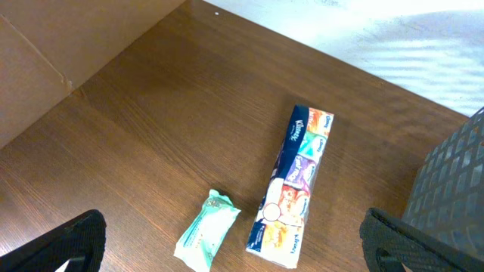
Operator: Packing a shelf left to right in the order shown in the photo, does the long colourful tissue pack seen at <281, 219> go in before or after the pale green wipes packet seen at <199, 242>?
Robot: after
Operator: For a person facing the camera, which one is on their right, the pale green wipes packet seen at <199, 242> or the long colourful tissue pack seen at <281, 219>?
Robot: the pale green wipes packet
